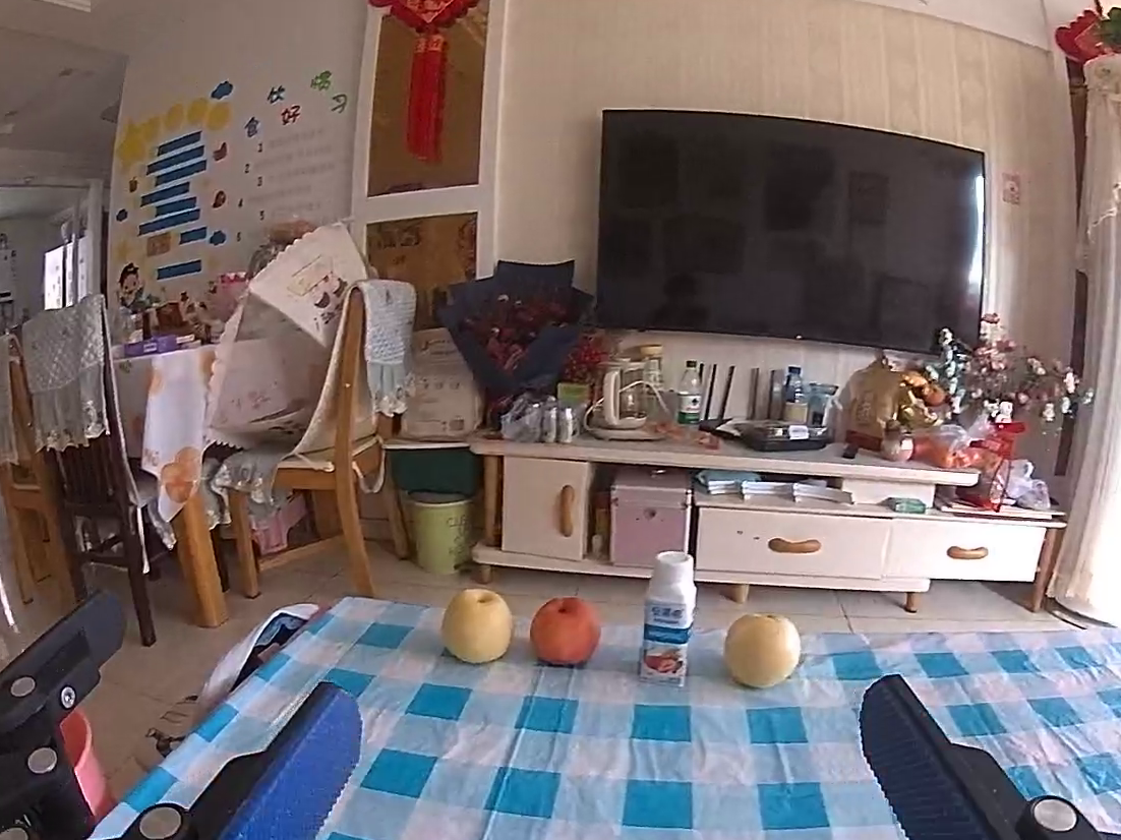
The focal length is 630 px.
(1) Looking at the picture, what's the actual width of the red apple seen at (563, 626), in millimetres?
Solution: approx. 76 mm
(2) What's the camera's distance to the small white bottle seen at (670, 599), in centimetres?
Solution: approx. 61.8 cm
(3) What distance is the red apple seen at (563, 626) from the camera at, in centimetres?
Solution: approx. 65.9 cm
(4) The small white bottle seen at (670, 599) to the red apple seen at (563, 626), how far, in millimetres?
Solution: approx. 123 mm
